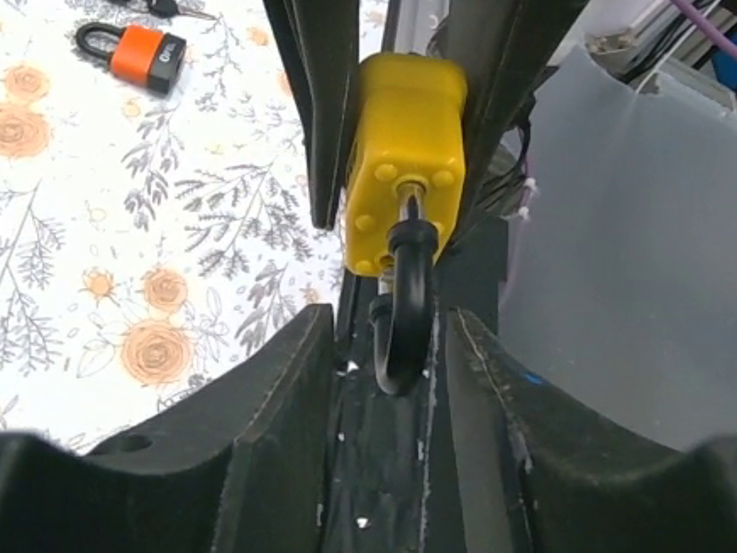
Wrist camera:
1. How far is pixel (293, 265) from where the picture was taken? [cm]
46.8 centimeters
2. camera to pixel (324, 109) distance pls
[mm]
156 millimeters
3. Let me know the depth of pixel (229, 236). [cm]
45.7 centimeters
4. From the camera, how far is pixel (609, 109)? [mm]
735 millimeters
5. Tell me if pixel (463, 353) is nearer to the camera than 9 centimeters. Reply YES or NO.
NO
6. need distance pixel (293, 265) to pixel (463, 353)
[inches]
14.2 inches
